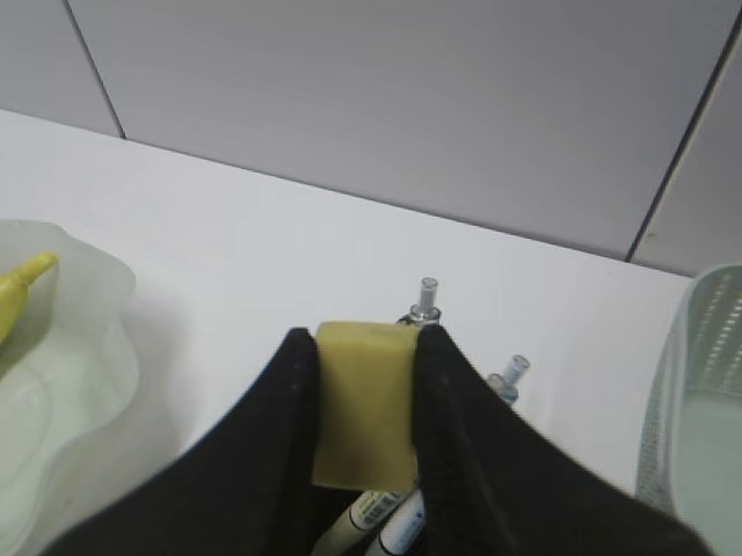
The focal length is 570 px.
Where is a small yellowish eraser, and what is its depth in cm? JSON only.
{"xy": [364, 452], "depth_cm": 10.7}
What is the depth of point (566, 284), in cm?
33.8
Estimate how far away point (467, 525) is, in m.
0.073
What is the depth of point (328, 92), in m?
0.379
